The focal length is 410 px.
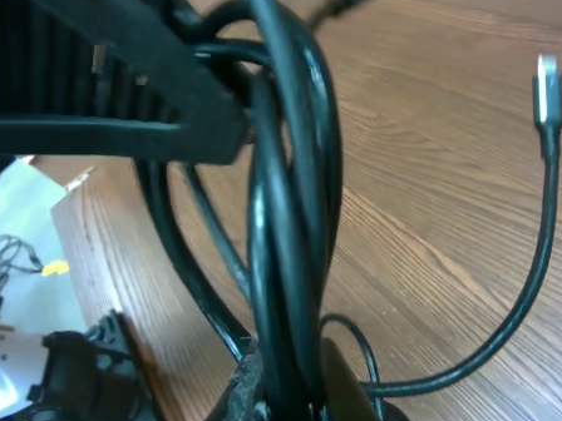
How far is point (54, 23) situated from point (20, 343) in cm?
39.2

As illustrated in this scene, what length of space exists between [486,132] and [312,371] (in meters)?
0.527

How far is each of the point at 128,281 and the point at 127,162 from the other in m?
0.306

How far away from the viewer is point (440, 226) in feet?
1.540

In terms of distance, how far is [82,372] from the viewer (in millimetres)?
423

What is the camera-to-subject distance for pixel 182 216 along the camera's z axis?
694mm

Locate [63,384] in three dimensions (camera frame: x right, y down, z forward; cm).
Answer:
(-20.8, 16.7, 40.3)

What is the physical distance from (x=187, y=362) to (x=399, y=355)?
0.892 ft

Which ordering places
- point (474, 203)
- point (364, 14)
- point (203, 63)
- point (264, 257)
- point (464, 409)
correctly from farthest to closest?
point (364, 14), point (474, 203), point (464, 409), point (203, 63), point (264, 257)

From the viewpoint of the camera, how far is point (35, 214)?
2.903 metres

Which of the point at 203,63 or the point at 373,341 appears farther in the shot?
the point at 373,341

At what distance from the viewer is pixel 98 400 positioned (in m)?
0.446

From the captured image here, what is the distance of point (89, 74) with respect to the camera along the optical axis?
0.094m

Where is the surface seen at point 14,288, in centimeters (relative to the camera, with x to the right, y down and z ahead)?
(-160.7, 47.4, 255.6)

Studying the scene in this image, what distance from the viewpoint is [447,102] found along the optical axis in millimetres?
569

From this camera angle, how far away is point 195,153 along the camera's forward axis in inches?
4.00

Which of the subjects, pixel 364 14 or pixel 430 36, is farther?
pixel 364 14

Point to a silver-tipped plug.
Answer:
(548,85)
